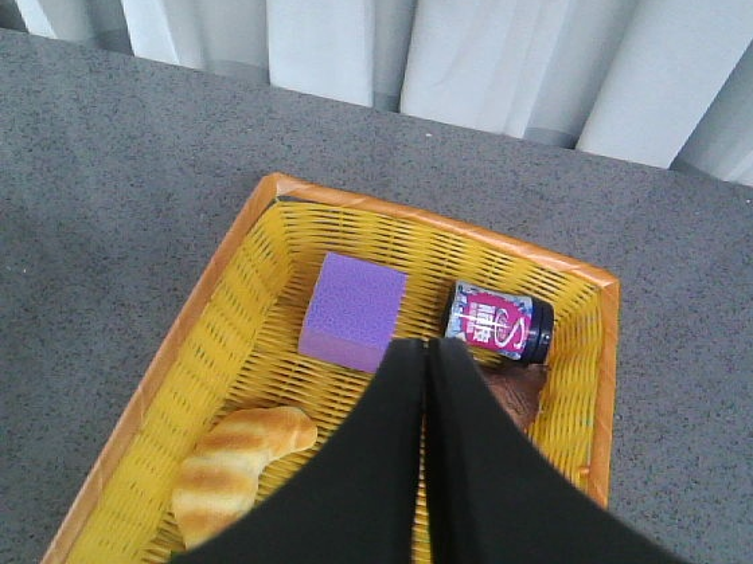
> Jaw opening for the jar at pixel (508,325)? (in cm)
4.4 centimetres
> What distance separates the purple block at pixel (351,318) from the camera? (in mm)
448 millimetres
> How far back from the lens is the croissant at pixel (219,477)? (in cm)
39.6 centimetres
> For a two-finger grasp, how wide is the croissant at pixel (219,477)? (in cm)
4.7 centimetres
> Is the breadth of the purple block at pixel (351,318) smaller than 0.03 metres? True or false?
False
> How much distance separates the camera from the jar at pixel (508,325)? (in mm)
486 millimetres
